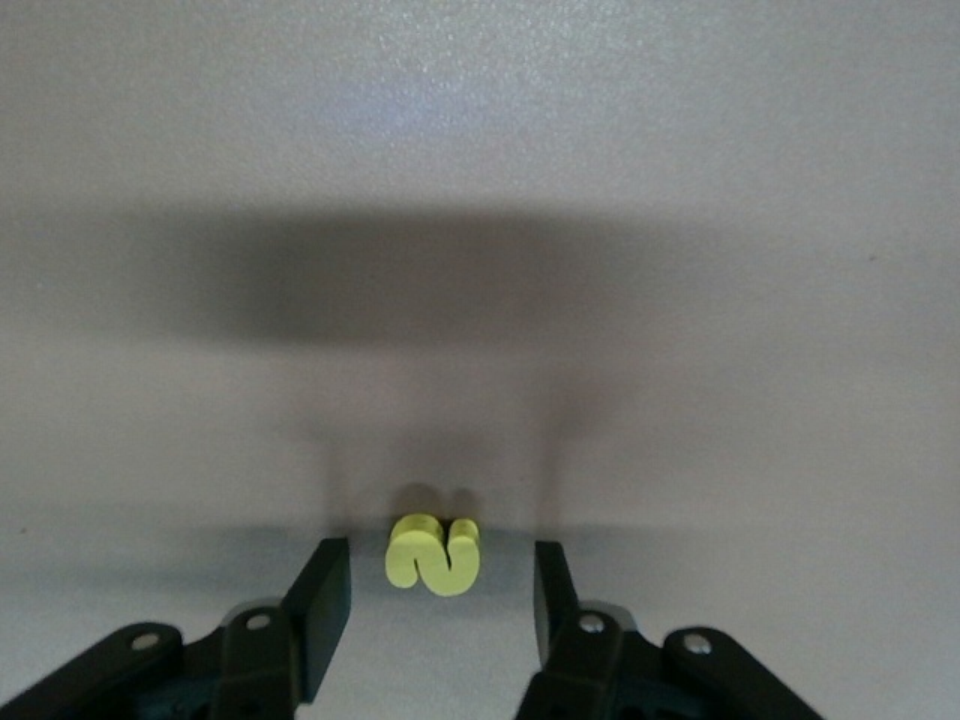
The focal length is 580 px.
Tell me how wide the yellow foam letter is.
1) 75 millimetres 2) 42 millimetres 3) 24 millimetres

3

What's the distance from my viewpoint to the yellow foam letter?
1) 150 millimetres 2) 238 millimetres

1

